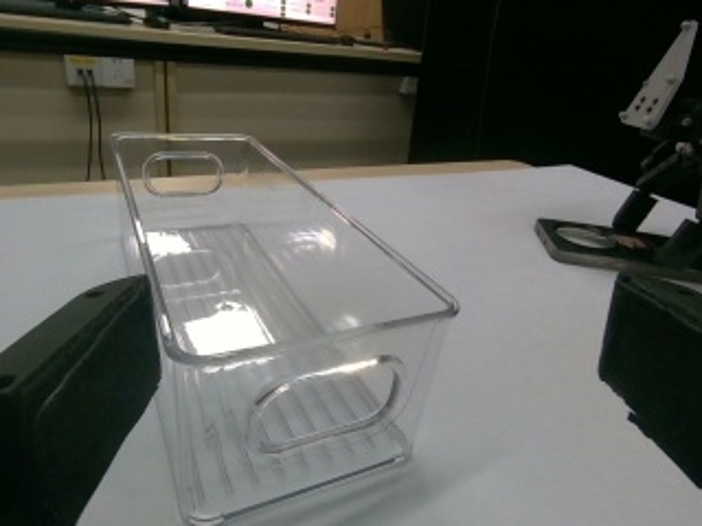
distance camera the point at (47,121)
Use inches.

49.8 in.

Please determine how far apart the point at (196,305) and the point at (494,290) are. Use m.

0.205 m.

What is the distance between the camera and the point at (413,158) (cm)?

164.3 cm.

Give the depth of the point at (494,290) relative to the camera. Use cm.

34.4 cm.

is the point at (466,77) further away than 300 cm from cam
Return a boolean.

False

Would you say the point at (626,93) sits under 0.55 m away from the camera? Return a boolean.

False

